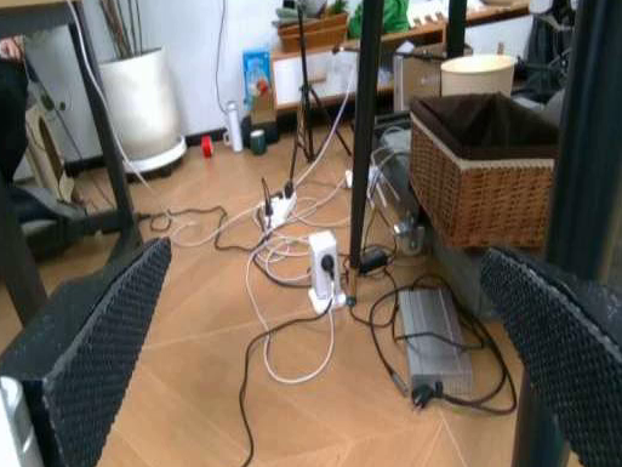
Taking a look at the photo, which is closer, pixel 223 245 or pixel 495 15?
pixel 223 245

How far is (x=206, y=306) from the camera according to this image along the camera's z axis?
49.80 inches

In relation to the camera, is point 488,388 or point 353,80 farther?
point 353,80

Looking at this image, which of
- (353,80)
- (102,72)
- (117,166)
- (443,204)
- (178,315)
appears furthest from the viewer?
(353,80)

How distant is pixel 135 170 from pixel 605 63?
7.154 feet

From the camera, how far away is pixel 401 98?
217.5cm

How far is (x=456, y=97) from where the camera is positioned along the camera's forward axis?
4.349ft

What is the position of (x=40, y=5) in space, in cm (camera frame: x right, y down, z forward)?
(-75.5, -47.7, 107.8)

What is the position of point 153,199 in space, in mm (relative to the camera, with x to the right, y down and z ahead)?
(-805, -131, 1992)

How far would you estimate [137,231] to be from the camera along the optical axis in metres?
1.614

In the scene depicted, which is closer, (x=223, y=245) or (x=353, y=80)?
(x=223, y=245)

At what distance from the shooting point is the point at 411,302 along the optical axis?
108.9 cm

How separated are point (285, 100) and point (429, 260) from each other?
130.7 cm

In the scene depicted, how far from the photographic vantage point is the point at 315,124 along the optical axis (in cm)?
252.6

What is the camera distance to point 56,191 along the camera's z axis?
1.779m

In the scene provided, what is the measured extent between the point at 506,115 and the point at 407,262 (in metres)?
0.465

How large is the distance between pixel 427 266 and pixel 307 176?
83.9cm

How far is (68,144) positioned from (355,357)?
2.287 meters

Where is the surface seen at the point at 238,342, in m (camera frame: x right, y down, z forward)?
(-0.206, 0.233, 1.113)

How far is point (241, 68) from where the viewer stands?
249.5cm

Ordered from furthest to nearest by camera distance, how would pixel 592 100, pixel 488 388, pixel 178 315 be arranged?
pixel 178 315
pixel 488 388
pixel 592 100

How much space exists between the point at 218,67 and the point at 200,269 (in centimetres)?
137.2

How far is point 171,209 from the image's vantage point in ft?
6.149
